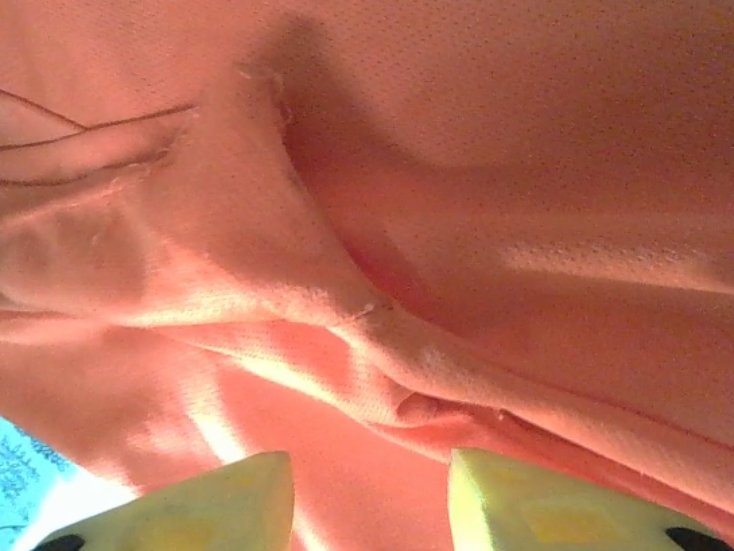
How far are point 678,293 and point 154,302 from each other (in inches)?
4.38

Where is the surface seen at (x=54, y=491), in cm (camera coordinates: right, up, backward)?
(-13.7, -9.4, -22.7)

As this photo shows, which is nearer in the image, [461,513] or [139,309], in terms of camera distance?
[461,513]

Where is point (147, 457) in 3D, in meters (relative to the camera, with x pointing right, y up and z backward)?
(-0.075, -0.062, -0.178)

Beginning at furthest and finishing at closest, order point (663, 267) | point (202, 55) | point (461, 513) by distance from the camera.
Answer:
point (202, 55) → point (663, 267) → point (461, 513)

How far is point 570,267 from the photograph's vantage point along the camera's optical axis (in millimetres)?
112

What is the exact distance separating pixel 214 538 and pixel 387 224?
0.251 feet

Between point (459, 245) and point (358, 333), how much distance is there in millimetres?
32

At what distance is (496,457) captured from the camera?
0.279 ft

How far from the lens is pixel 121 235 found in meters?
0.130

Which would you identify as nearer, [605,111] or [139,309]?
[605,111]

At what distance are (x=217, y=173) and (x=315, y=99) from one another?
3.1 cm

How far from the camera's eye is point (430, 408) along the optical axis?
114 mm

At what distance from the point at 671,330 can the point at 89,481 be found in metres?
0.219

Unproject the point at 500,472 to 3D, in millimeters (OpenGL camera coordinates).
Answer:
(20, -30, -80)

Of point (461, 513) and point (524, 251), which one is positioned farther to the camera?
point (524, 251)

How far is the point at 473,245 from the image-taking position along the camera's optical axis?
0.118m

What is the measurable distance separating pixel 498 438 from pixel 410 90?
0.079m

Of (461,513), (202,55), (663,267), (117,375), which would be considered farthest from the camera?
(117,375)

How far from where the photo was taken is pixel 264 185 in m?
0.106

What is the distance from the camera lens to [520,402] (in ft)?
0.348

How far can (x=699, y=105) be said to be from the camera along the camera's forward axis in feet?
0.310

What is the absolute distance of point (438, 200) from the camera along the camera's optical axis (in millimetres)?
119
